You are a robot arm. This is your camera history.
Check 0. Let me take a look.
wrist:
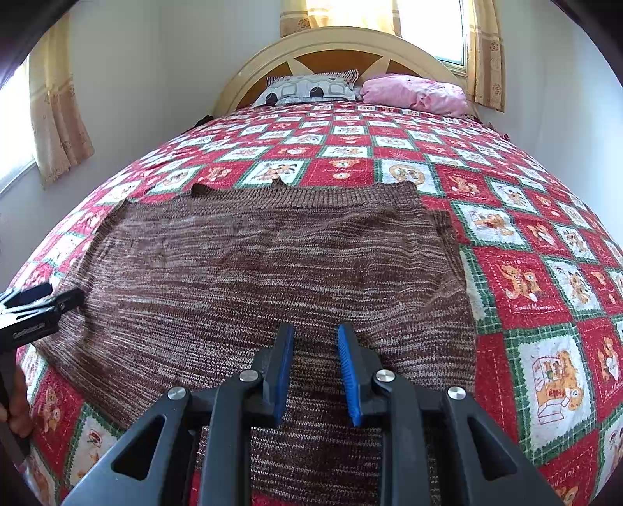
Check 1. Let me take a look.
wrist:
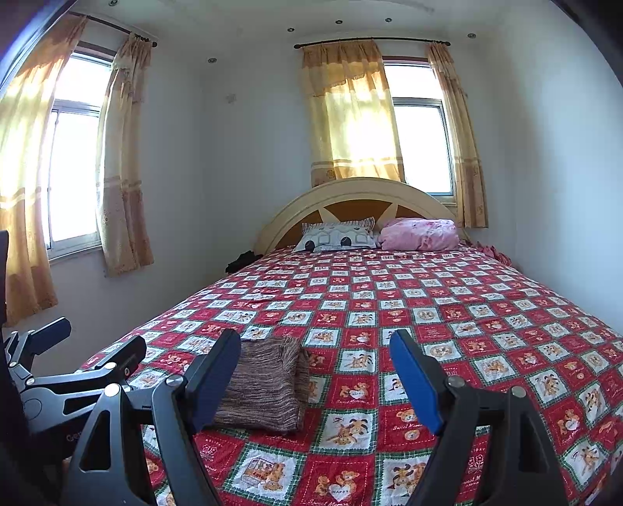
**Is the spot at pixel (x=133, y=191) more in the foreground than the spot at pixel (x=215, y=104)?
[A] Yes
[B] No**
A

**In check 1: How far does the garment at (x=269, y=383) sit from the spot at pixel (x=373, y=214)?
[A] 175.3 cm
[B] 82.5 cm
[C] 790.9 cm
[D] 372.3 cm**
A

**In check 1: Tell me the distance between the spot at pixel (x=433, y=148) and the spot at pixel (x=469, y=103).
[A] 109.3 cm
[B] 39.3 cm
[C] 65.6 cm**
C

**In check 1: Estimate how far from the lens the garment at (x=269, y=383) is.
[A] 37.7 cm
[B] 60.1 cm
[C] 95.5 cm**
A

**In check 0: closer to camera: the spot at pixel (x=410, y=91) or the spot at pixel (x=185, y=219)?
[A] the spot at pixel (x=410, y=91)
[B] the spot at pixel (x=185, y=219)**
B

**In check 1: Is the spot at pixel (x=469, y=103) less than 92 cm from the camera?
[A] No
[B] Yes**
A

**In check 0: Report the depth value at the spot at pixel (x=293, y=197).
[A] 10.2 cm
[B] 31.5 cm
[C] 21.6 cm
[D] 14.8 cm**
C

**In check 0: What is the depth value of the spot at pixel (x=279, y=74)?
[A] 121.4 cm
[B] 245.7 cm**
A

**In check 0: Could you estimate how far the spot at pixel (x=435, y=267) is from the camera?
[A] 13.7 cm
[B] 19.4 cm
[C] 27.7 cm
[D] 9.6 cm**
A

